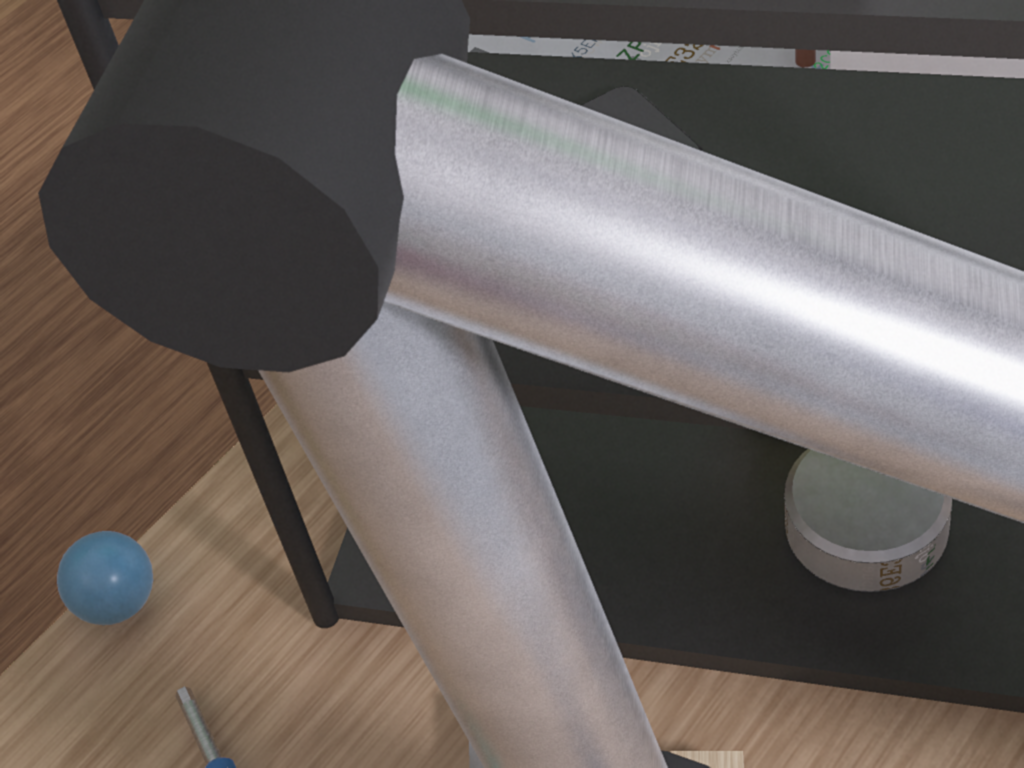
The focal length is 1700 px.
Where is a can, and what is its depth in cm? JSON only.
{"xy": [862, 524], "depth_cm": 86.4}
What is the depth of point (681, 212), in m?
0.36
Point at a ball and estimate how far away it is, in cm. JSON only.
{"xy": [105, 578], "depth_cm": 91.2}
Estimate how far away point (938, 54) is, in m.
0.55
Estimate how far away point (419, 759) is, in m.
0.87
